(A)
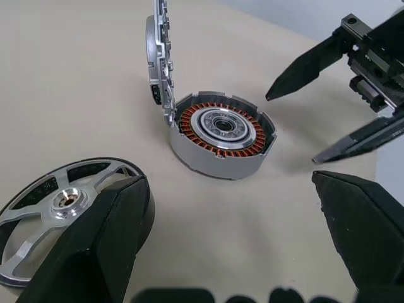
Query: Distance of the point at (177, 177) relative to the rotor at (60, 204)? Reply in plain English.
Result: A straight line from the rotor at (60, 204) to the point at (177, 177) would be 7.5 cm long.
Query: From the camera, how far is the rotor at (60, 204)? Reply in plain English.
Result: From the viewpoint of this photo, the rotor at (60, 204) is 12.3 cm away.
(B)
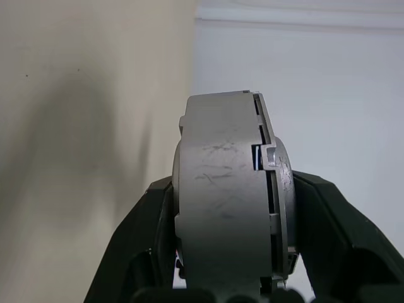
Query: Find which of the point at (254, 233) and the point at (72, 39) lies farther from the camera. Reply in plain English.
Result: Of the point at (254, 233) and the point at (72, 39), the one sitting further away is the point at (72, 39).
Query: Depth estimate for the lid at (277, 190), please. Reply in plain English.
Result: The distance between the lens and the lid at (277, 190) is 7.8 cm.
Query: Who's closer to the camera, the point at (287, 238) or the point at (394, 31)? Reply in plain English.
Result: Weighing the point at (287, 238) against the point at (394, 31) for camera distance, the nearer is the point at (287, 238).
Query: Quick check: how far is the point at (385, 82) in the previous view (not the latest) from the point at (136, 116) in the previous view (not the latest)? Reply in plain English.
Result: A string stretched from the point at (385, 82) in the previous view (not the latest) to the point at (136, 116) in the previous view (not the latest) would measure 18.5 cm.
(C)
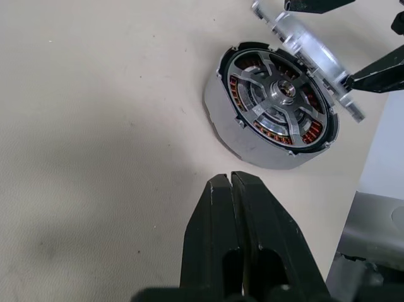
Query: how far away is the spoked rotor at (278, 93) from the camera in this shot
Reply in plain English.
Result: The distance from the camera to the spoked rotor at (278, 93) is 15.5 cm.
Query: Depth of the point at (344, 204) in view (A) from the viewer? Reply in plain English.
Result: The range from the camera to the point at (344, 204) in view (A) is 8.2 cm.
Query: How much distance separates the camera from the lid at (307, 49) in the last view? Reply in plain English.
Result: The image puts the lid at (307, 49) in the last view at a depth of 12.3 cm.
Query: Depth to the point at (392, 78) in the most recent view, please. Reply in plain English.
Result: The point at (392, 78) in the most recent view lies at roughly 11.5 cm from the camera.
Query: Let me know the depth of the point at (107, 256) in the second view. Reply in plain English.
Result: Seen from the camera, the point at (107, 256) in the second view lies at a depth of 6.4 cm.
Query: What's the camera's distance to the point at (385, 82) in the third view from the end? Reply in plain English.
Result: From the lens, the point at (385, 82) in the third view from the end is about 16.9 cm away.
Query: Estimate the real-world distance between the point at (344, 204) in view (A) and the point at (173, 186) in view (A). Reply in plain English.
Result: A string stretched from the point at (344, 204) in view (A) to the point at (173, 186) in view (A) would measure 11.0 cm.
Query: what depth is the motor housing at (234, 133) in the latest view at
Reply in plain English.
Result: The range from the camera to the motor housing at (234, 133) in the latest view is 14.4 cm.
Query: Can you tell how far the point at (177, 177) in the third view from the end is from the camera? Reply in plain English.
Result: The point at (177, 177) in the third view from the end lies at roughly 17.5 cm from the camera.
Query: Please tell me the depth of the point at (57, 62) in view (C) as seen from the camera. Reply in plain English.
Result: In camera coordinates, the point at (57, 62) in view (C) has a depth of 12.5 cm.
